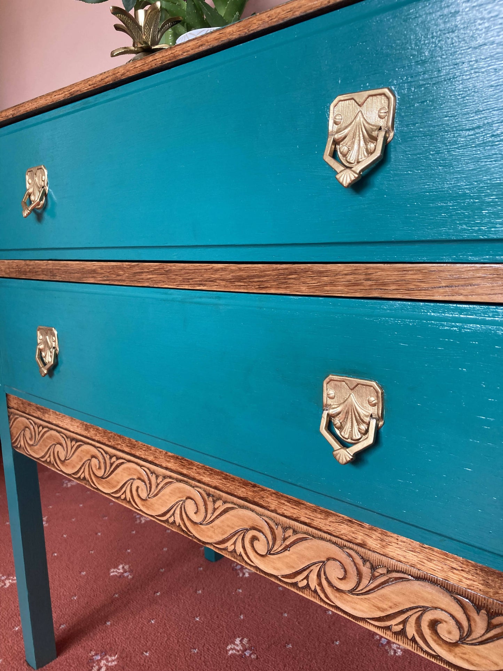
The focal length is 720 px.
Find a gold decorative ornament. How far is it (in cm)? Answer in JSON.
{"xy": [359, 132], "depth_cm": 45.3}
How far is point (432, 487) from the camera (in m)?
0.454
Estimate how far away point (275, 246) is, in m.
0.509
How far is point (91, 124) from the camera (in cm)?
63.0
